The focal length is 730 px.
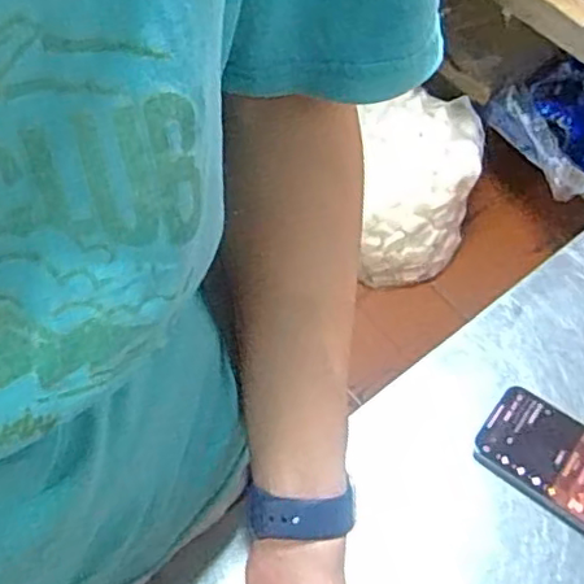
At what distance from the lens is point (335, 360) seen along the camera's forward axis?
14.75 inches

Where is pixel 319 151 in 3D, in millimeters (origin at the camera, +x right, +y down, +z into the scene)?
(13, -67, 352)

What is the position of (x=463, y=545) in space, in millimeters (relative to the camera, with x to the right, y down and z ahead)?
(119, 178, 523)

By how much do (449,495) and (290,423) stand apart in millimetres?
210

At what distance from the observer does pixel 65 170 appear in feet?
0.660

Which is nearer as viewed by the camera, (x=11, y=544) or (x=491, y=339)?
(x=11, y=544)

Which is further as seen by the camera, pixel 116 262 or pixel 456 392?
pixel 456 392

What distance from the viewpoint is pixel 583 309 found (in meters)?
0.626

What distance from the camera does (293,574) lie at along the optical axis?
0.385 meters

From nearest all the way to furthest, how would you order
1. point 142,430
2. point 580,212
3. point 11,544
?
1. point 11,544
2. point 142,430
3. point 580,212

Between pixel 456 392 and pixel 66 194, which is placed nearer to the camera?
pixel 66 194

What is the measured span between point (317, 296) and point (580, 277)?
0.369 meters

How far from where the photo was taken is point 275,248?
1.172ft

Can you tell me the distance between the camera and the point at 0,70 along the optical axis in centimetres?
17.0

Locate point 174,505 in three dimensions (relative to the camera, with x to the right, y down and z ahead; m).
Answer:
(-0.063, 0.113, 0.385)

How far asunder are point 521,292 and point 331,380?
0.313 meters

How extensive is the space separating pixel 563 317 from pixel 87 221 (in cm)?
49.8

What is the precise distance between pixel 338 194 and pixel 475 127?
47.35 inches

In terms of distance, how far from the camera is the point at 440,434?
564mm

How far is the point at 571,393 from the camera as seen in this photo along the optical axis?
582 mm

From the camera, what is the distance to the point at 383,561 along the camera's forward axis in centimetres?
51.5

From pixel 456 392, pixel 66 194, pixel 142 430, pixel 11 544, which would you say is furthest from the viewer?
pixel 456 392
